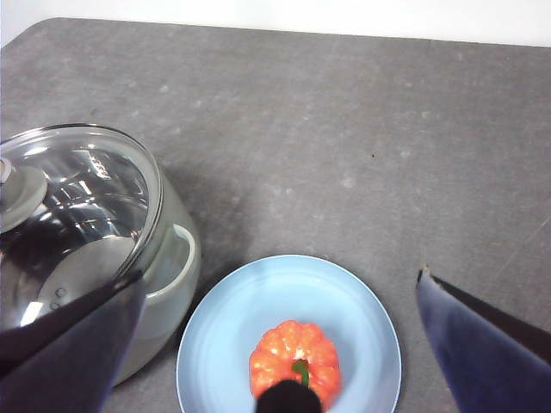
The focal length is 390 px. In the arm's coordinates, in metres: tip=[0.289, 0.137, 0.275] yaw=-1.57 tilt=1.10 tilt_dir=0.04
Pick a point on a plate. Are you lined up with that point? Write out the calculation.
Plate: pixel (232, 326)
Spot straight below the gripper: below the picture
Offset right in the picture ~ -0.068 m
Offset up in the picture ~ 0.098 m
Picture right, in the arm's axes = (cos(yaw), sin(yaw)) = (cos(-1.57), sin(-1.57)) = (0.001, -1.000)
Picture up, in the arm's axes = (-sin(yaw), cos(yaw)) = (1.000, 0.001)
Move = offset right * picture right + offset up * picture up = -0.068 * (0.001, -1.000) + 0.098 * (1.000, 0.001) = (0.098, 0.068) m
New position = tip + move = (0.289, 0.137) + (0.098, 0.068) = (0.387, 0.205) m
Length of the move = sqrt(0.098**2 + 0.068**2) = 0.119 m
Lined up (within 0.02 m)? 0.119 >= 0.02, so no
